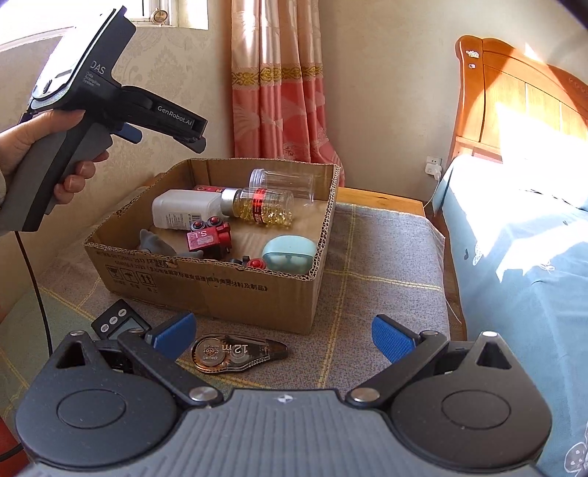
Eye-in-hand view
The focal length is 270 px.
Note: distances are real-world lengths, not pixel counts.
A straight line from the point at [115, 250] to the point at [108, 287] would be 84 millimetres long.
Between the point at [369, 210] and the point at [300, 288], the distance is 261 millimetres.
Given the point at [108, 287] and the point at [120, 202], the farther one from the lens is the point at [120, 202].
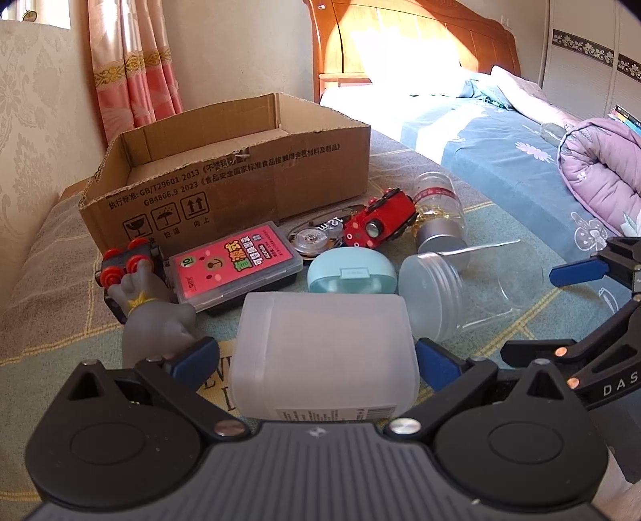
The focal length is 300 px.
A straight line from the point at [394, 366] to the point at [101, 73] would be 953 millimetres long.
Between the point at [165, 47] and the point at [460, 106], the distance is 1247 millimetres.
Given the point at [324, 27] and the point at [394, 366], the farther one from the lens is the point at [324, 27].
